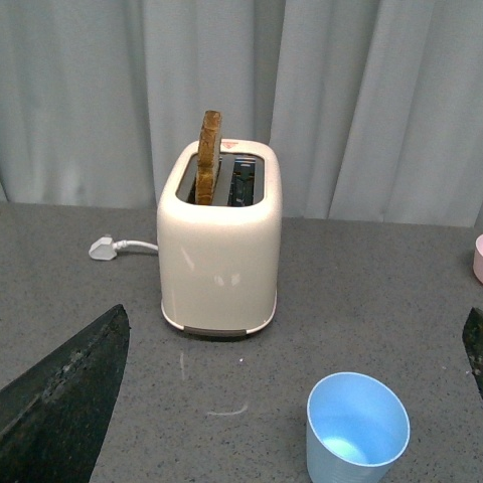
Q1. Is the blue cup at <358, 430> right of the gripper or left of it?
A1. right

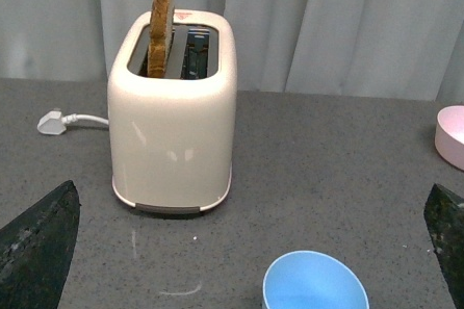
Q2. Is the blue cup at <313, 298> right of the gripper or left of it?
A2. right

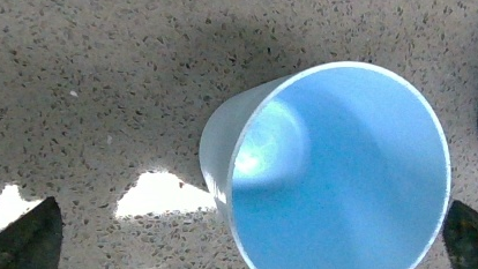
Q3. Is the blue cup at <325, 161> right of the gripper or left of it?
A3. right

